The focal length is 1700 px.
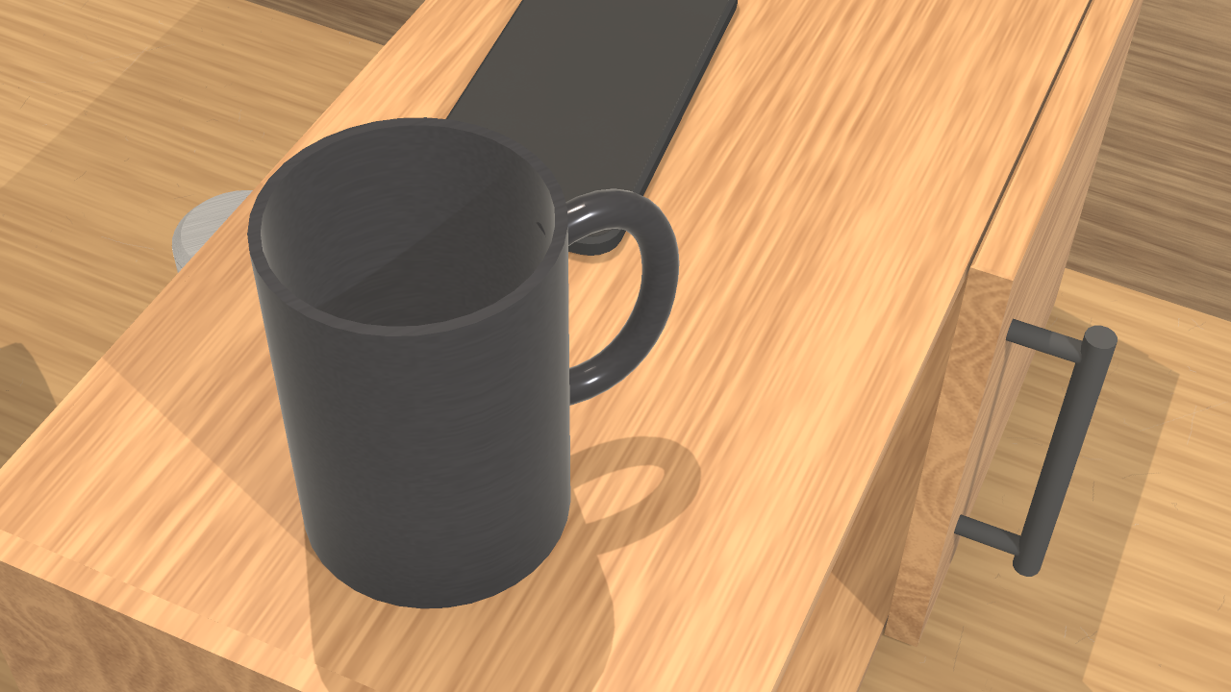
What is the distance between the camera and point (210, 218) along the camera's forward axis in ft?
2.184

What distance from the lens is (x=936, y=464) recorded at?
61.0 centimetres

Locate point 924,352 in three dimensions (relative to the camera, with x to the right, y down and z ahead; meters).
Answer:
(0.093, 0.002, 0.513)

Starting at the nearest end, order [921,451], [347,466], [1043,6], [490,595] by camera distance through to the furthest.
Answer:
[347,466] < [490,595] < [1043,6] < [921,451]

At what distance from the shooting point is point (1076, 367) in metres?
0.585

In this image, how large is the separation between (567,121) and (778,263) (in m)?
0.090

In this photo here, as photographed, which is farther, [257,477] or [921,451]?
[921,451]

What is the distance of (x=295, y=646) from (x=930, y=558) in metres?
0.290

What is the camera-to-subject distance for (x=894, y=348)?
1.687 feet

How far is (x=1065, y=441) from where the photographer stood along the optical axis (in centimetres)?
60.9

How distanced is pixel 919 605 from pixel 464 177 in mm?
322

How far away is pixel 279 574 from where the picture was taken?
45.5 cm

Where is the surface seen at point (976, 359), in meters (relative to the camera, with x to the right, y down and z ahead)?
(0.120, 0.005, 0.566)

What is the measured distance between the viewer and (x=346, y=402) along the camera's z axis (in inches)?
15.40

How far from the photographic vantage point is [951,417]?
59.0cm

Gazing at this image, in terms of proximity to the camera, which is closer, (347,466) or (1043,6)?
(347,466)

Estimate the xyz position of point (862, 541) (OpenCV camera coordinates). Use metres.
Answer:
(0.104, 0.083, 0.720)

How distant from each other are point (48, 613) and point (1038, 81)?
0.373 m

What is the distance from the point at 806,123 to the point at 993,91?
7.0cm

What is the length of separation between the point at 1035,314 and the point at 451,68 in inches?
10.52

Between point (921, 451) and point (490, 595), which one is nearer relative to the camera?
point (490, 595)

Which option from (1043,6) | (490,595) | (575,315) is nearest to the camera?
(490,595)

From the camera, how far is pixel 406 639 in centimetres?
44.2
